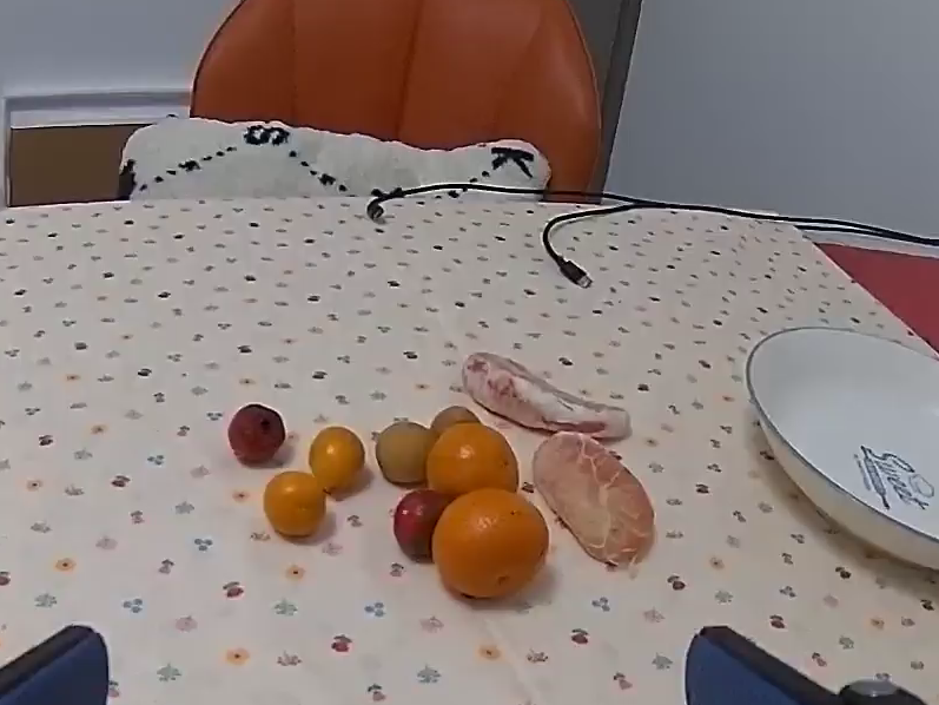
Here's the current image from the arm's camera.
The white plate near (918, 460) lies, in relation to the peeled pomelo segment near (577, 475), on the right side of it in the image.
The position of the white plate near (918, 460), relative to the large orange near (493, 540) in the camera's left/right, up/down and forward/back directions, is 10 in to the right, 1 in up and 5 in forward.
